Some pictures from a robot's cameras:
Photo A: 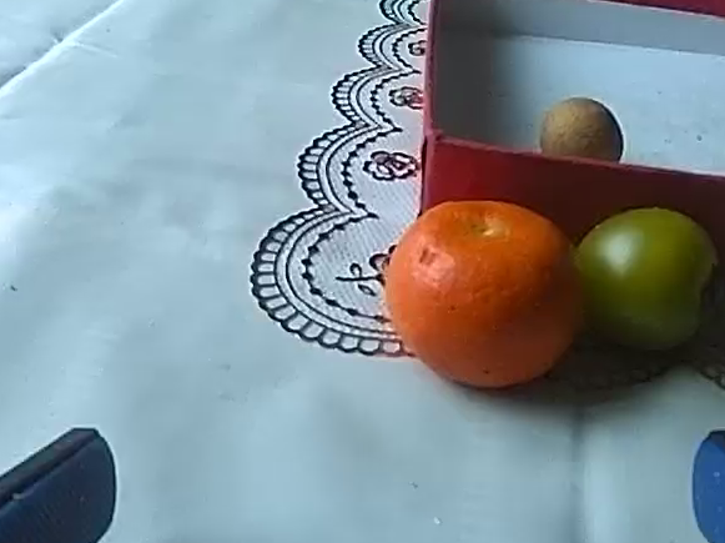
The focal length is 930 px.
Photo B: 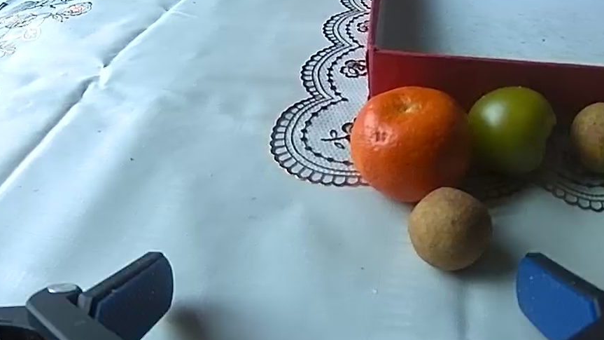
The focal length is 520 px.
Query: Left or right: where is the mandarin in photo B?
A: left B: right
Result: B
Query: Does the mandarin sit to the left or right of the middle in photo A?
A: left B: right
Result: B
